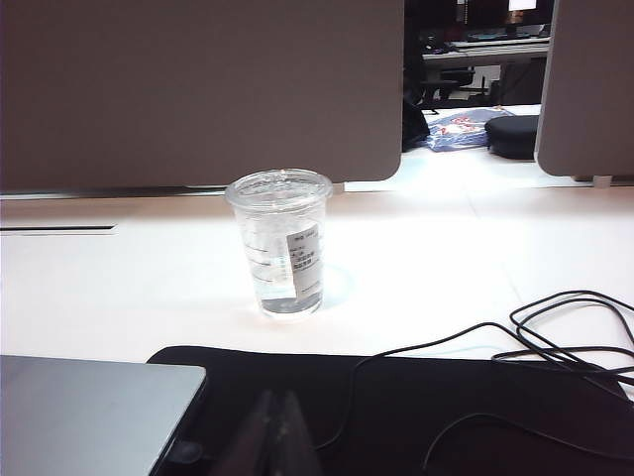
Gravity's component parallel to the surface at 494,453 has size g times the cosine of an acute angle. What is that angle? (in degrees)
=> 89°
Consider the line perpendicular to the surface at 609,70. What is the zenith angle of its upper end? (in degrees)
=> 86°
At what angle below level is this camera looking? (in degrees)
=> 25°
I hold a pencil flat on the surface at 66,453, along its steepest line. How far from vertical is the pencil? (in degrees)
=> 89°
